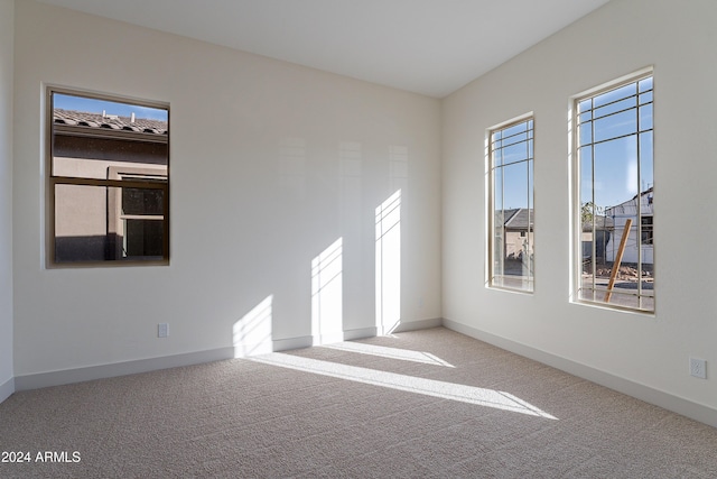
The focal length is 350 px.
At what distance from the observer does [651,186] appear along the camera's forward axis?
108 inches

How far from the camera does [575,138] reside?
3283 millimetres

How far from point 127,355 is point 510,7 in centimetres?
448

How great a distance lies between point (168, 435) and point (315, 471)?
1007 millimetres

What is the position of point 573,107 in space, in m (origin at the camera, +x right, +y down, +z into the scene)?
(1.97, -1.22, 3.26)

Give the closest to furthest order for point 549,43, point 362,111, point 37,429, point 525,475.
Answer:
point 525,475 → point 37,429 → point 549,43 → point 362,111

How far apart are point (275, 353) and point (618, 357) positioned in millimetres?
3126

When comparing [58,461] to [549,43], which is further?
[549,43]

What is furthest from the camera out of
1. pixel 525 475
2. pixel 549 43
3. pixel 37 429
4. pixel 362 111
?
pixel 362 111

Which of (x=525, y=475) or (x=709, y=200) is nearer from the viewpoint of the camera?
(x=525, y=475)

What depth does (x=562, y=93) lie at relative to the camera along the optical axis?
329 centimetres

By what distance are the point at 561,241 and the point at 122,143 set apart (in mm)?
4172

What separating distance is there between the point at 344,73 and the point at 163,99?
1.97 metres

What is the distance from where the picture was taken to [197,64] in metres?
3.46

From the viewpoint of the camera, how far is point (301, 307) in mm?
3977

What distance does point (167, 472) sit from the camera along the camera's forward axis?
1861mm

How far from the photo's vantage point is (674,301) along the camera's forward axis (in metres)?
2.51

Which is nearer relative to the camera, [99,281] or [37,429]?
[37,429]

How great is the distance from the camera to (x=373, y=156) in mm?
4426

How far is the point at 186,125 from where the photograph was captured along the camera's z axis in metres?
3.41

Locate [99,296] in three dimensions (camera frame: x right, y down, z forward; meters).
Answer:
(-2.26, 0.50, 3.09)

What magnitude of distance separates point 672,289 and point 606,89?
1727 millimetres

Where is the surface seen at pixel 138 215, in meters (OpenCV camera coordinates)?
(-2.06, -0.22, 3.32)
